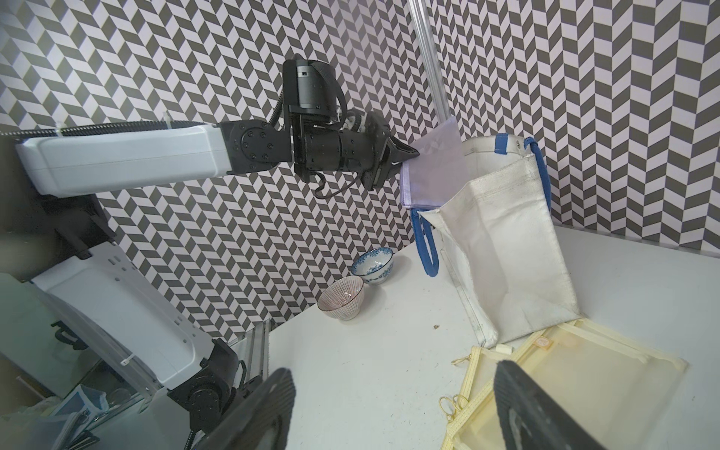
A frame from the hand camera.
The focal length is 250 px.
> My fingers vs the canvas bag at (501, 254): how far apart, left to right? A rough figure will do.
right: 16 cm
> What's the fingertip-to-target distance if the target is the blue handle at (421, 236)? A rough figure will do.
29 cm
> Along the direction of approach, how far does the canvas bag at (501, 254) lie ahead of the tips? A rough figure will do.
23 cm
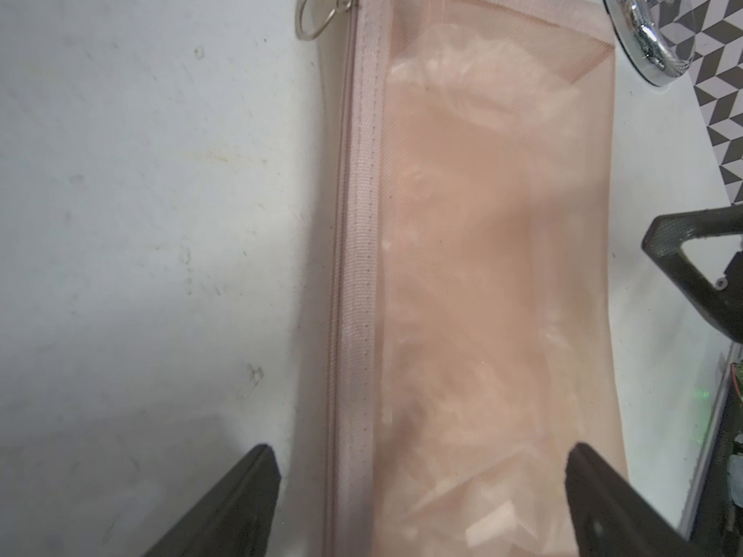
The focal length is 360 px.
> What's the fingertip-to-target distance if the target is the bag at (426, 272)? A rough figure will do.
6 cm
